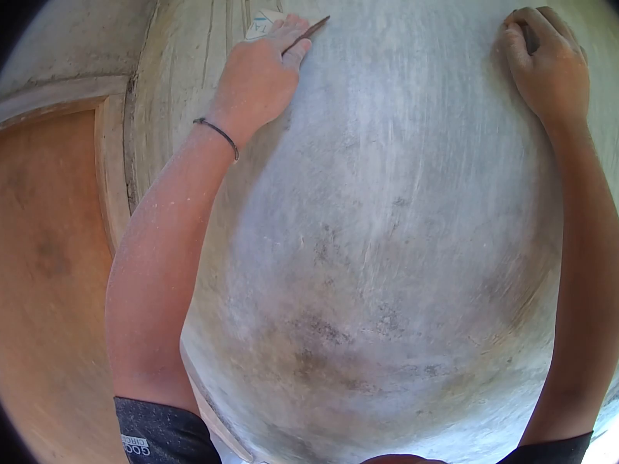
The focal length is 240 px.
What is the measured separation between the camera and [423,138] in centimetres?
17.4

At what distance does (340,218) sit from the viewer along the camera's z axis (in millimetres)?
234

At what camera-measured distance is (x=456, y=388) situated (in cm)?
23.7

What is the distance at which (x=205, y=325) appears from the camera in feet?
1.427

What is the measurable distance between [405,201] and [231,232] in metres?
0.218

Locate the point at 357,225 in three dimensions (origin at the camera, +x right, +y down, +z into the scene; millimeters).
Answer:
(47, -7, 228)

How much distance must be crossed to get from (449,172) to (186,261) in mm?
220

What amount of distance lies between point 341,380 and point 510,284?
28.3cm

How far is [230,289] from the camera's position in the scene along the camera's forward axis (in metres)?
0.351

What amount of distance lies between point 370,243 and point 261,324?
227mm

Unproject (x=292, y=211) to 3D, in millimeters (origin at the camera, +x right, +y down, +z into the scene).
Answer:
(-18, -22, 254)

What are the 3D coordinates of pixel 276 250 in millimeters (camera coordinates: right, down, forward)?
(-39, 21, 282)

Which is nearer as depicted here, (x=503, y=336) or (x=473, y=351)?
(x=503, y=336)

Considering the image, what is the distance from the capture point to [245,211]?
283 mm

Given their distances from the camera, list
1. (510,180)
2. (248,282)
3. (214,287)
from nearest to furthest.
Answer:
(510,180) < (248,282) < (214,287)

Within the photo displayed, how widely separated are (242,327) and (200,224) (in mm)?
275

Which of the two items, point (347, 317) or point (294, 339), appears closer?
point (347, 317)

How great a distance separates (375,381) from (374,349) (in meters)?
0.076

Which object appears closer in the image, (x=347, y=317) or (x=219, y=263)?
(x=347, y=317)

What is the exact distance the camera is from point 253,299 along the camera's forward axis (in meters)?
0.337

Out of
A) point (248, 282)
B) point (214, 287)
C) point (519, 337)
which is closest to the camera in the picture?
point (519, 337)

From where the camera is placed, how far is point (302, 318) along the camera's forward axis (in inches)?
12.05

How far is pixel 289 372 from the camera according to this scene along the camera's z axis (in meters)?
0.371
